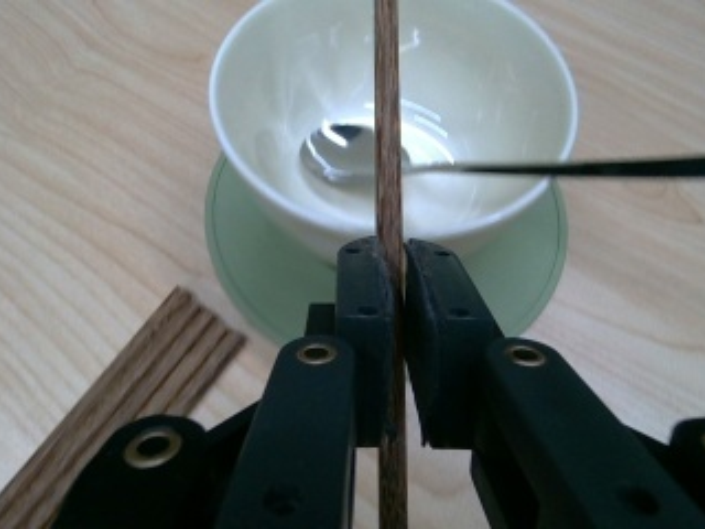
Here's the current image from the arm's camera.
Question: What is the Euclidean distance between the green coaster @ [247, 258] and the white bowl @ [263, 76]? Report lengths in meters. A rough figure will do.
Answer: 0.07 meters.

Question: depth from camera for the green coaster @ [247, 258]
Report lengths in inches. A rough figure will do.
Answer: 8 inches.

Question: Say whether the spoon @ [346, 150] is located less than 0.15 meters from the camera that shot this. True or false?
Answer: False.

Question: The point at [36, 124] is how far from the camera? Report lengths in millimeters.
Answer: 235 millimeters.

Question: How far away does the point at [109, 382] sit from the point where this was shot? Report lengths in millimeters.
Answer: 175 millimeters.

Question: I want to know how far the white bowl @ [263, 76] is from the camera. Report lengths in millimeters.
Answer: 184 millimeters.

